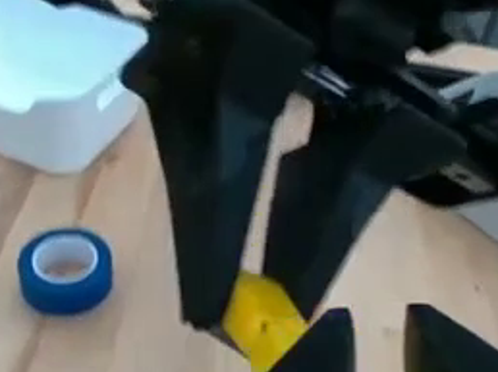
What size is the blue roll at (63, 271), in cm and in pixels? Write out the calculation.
Actual size ≈ 5.7 cm
Endpoints: (21, 278), (110, 265)
Apparent size = √((110 - 21)² + (278 - 265)²) = 90 px
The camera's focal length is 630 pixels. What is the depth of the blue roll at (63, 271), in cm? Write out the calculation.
Distance from the camera = focal length × actual size / apparent size = 630 × 5.7 / 90 = 39.9 cm
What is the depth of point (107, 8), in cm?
61.3
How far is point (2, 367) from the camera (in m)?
0.39
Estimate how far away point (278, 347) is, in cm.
14.8
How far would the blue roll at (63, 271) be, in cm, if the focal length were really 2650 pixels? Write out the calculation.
Distance from the camera = focal length × actual size / apparent size = 2650 × 5.7 / 90 = 167.8 cm
